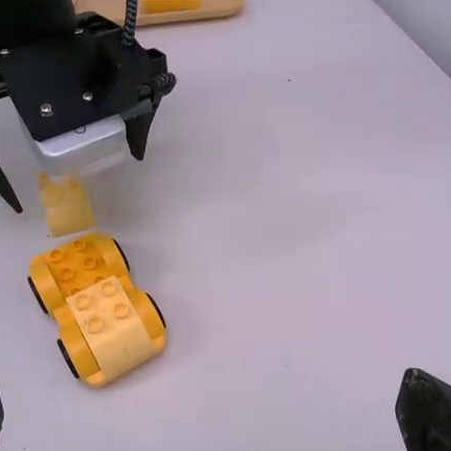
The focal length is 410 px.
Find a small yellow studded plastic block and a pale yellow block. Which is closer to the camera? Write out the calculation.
Small yellow studded plastic block: pixel (65, 201), depth ~ 29.1 cm
Pale yellow block: pixel (107, 318), depth ~ 22.9 cm
Depths: 22.9 < 29.1
Closer to the camera: pale yellow block
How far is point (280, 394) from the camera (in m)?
0.251
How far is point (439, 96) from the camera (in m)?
0.423
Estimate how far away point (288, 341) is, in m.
0.270
